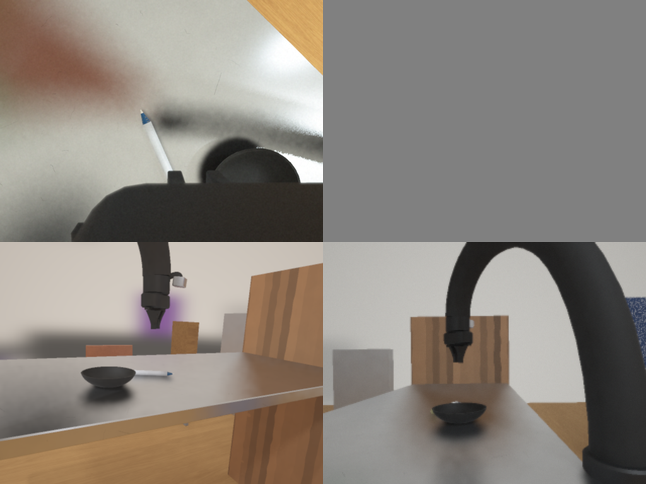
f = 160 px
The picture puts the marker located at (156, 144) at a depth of 23.1 centimeters.
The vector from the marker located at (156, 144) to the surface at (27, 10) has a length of 26.4 centimeters.
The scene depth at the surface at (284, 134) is 24.3 centimeters.
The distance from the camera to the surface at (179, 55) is 23.2 centimeters.
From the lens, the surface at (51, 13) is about 22.6 centimeters away.
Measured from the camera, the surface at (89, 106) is 24.0 centimeters away.
